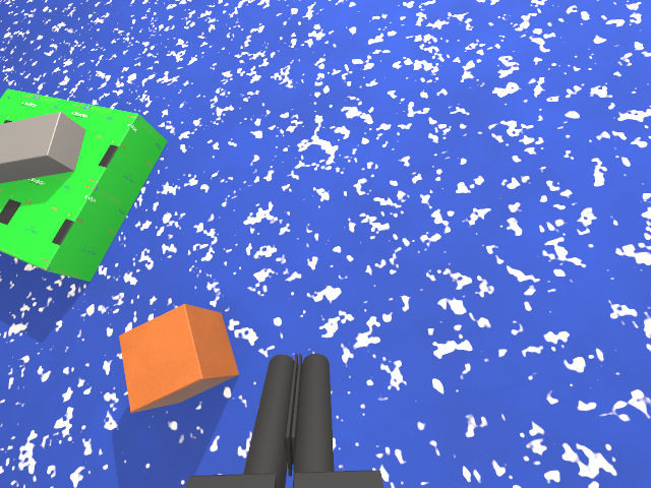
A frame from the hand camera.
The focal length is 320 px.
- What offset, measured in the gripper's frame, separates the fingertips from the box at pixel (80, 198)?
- The hand-frame displacement from the fingertips to the box at pixel (80, 198) is 6 inches to the left, 2 inches up and 4 inches forward.
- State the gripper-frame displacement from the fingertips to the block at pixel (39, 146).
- Using the gripper's own axes, the move from the fingertips to the block at pixel (39, 146) is 7 inches to the left, 3 inches up and 4 inches forward.
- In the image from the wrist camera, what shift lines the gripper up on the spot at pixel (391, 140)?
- Before approaching the spot at pixel (391, 140), the arm must first move 2 inches to the right and 3 inches up.
